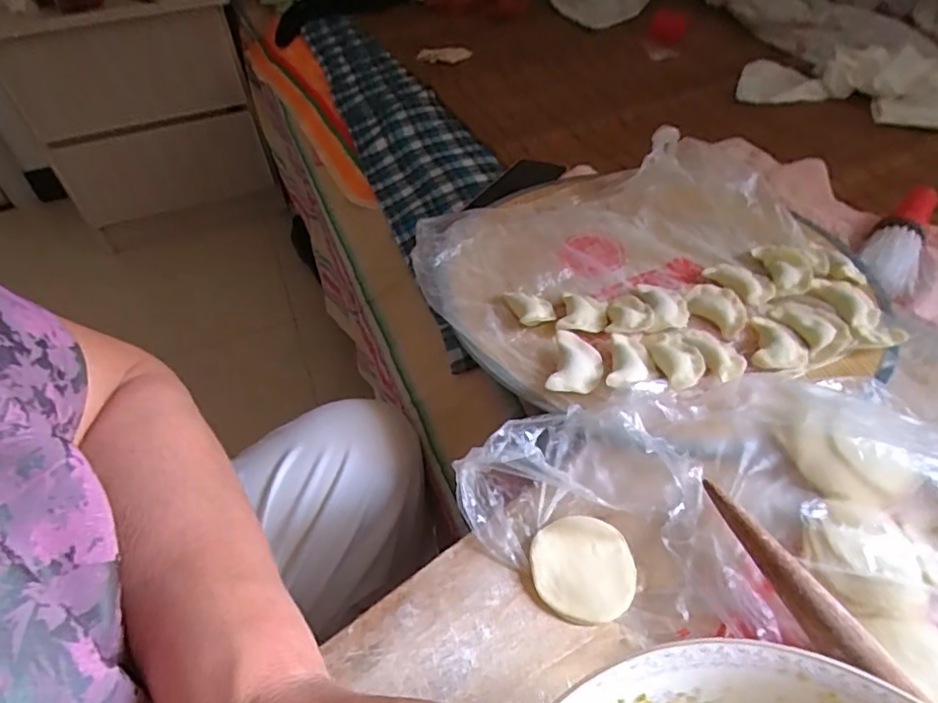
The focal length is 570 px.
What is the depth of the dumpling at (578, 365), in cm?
39.3
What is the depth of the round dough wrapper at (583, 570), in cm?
30.9
